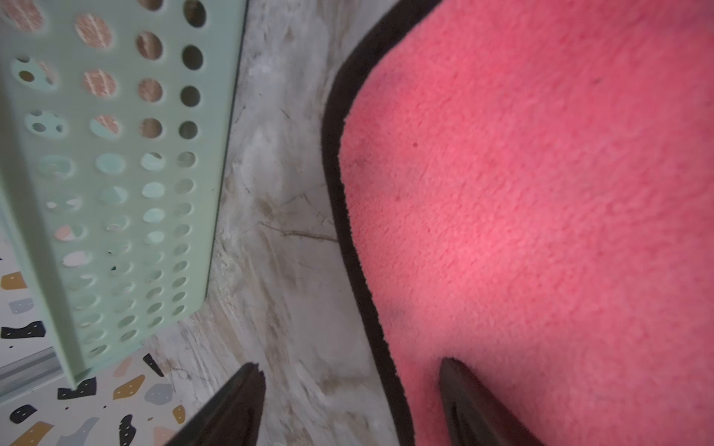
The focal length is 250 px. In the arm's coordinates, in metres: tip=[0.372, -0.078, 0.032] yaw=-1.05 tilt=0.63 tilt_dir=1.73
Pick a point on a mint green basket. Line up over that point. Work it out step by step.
Mint green basket: pixel (117, 75)
Going straight down, the gripper lands at: (377, 340)
Offset right in the image ≈ -0.071 m
Offset up in the image ≈ 0.098 m
Image right, in the arm's axes = (cos(yaw), sin(yaw)) = (cos(-1.05), sin(-1.05)) = (0.498, -0.867)
Image up, in the arm's axes = (-sin(yaw), cos(yaw)) = (0.867, 0.498)
Move = offset right · image right + offset up · image up = -0.071 · (0.498, -0.867) + 0.098 · (0.867, 0.498) = (0.050, 0.110) m
Goal = tip + move = (0.372, -0.078) + (0.050, 0.110) = (0.422, 0.032) m
Length of the move = √(0.050² + 0.110²) = 0.121 m
Already lined up (within 0.02 m)? 0.121 ≥ 0.02, so no
